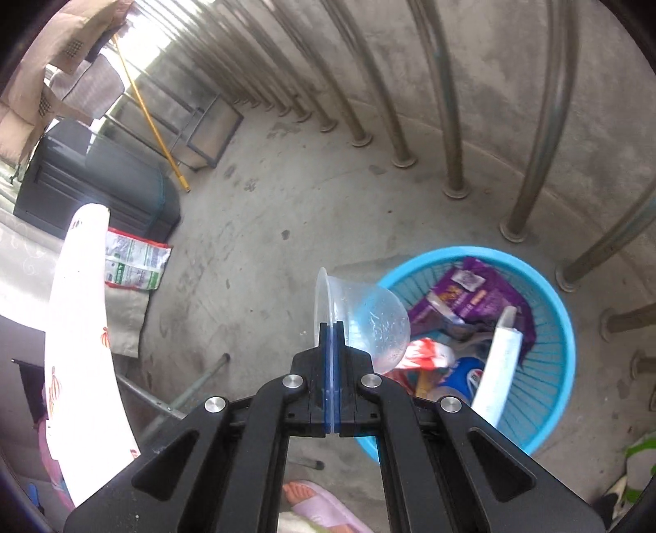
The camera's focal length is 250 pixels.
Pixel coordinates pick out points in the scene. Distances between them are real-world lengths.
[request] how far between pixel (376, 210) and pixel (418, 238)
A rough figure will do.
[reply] 121 mm
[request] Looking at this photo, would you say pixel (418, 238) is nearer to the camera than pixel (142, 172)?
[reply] yes
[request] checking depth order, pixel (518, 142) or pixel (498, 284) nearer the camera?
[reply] pixel (498, 284)
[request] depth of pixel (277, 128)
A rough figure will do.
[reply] 833 mm
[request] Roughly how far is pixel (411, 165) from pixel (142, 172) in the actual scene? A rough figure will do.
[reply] 1060 mm
